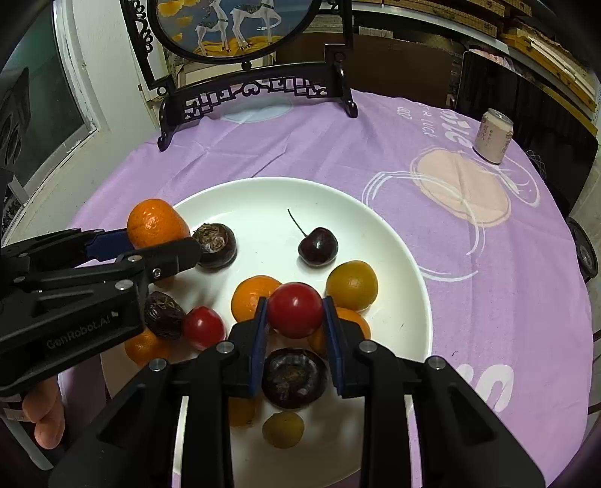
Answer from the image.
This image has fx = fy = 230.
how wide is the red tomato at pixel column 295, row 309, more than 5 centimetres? no
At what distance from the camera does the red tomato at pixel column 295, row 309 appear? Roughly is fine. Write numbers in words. ten centimetres
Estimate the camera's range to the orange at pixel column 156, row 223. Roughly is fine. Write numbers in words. eleven centimetres
